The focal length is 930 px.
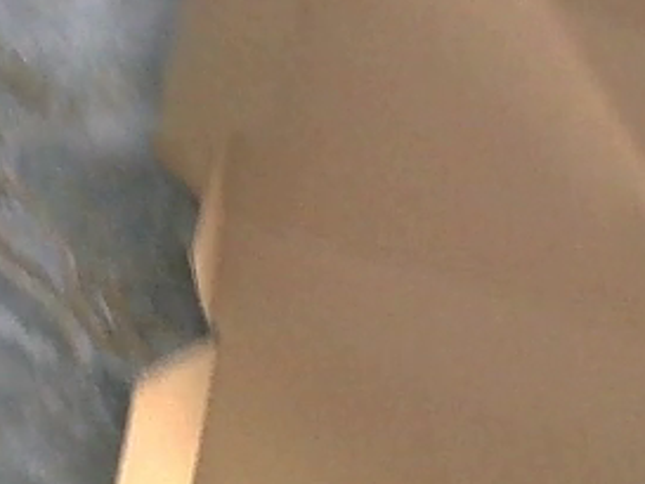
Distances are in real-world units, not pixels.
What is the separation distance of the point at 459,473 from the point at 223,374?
3.36 inches

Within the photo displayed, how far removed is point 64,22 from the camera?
301 millimetres

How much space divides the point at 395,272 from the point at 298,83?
0.07 metres

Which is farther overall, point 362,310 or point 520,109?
point 520,109

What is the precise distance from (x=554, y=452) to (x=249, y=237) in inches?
5.09

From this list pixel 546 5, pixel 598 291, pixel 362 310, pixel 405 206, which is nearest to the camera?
pixel 362 310

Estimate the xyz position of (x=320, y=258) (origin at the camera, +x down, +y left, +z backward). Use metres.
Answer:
(0.005, 0.001, -0.309)

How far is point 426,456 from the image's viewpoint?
0.30m

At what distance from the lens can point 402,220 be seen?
326mm

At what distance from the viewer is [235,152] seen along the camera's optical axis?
1.013 feet

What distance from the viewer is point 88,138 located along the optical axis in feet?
0.95

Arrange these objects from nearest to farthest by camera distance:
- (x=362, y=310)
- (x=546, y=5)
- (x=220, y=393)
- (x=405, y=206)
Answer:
(x=220, y=393)
(x=362, y=310)
(x=405, y=206)
(x=546, y=5)

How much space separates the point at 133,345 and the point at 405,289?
0.10m

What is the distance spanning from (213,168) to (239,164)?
0.036 feet

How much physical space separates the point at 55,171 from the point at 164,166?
0.111 ft

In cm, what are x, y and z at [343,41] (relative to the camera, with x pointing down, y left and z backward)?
(-7.4, -0.8, -34.2)

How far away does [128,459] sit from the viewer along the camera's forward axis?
236 mm

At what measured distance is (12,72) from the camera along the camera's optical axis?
288 mm

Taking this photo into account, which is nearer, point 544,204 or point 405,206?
point 405,206

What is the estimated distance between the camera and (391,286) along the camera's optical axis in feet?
1.03

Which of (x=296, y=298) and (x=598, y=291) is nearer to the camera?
(x=296, y=298)

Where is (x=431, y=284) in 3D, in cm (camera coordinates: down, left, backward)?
(1.5, -3.8, -32.2)

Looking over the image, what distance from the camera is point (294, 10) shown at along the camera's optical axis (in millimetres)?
337
